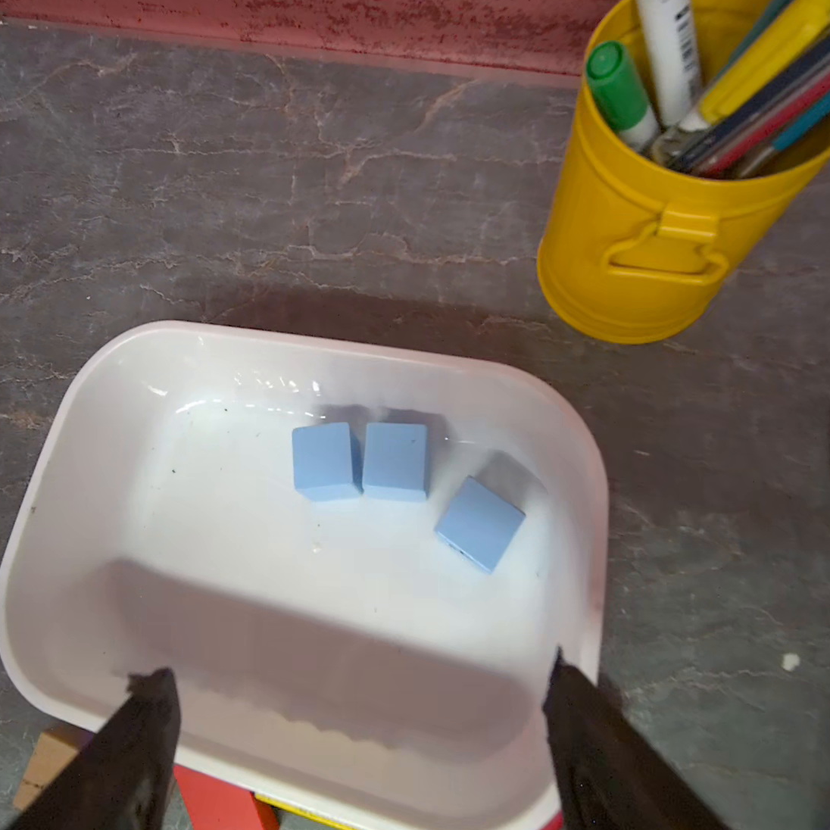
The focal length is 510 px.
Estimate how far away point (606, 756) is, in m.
0.075
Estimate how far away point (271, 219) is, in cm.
33.9
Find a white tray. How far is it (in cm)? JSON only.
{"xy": [189, 597], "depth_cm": 26.8}
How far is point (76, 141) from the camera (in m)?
0.397
